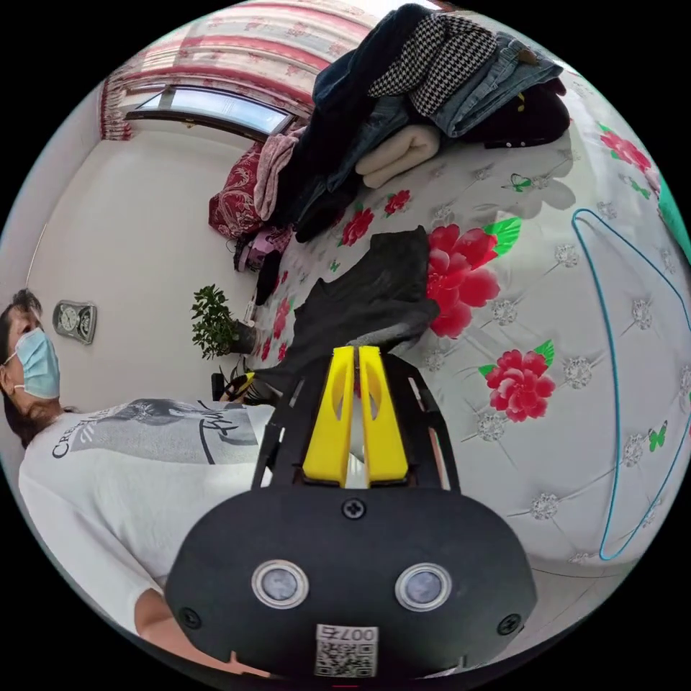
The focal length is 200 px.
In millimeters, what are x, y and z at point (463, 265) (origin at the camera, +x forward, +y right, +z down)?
(243, 165, -123)

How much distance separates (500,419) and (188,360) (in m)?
1.616

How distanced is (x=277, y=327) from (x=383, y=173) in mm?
710

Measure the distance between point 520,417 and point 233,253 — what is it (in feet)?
5.631

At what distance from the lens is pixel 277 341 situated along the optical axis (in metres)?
0.825

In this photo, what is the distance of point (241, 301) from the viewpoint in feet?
4.479

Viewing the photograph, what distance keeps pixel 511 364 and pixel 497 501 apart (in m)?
0.153

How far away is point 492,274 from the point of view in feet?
0.681

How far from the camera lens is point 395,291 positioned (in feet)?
1.111

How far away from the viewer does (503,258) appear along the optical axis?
0.196m

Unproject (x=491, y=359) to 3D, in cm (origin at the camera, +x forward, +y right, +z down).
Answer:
(19.8, 16.6, 0.8)

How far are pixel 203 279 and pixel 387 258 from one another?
1404 millimetres

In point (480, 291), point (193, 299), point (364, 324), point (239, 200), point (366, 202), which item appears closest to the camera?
point (480, 291)

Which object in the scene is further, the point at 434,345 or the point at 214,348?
the point at 214,348

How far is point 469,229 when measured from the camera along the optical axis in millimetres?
240

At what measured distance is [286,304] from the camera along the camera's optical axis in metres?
0.832

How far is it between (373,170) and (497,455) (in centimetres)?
62.8

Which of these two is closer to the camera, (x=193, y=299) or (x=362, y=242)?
(x=362, y=242)

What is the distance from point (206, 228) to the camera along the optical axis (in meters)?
1.117

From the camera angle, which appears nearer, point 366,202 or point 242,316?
point 366,202

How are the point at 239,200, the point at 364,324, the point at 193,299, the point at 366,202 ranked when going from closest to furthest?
the point at 364,324 → the point at 366,202 → the point at 239,200 → the point at 193,299

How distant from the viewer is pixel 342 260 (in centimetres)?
52.5

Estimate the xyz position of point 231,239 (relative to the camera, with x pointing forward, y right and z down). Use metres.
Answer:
(1.240, -0.873, -0.849)
